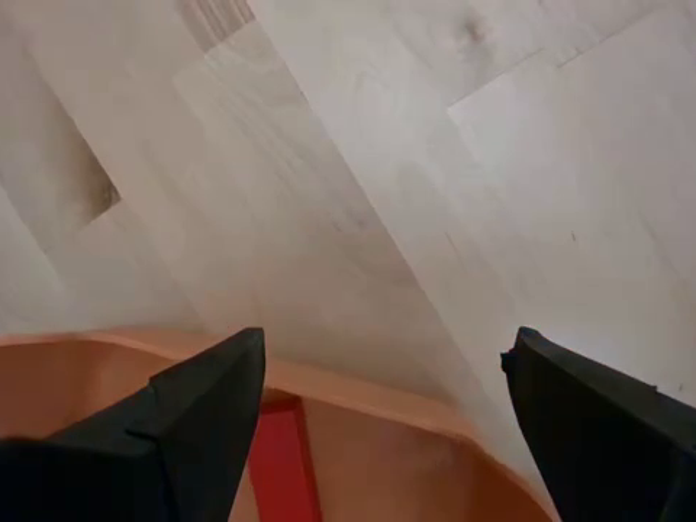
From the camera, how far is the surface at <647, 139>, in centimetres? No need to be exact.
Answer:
19 centimetres
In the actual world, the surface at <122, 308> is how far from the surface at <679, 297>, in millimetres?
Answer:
248 millimetres
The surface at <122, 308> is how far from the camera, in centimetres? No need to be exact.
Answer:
22 centimetres
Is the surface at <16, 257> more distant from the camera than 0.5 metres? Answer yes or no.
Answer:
no
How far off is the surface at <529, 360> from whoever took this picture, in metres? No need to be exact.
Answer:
0.09 metres
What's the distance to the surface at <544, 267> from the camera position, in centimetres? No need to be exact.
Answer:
20 centimetres
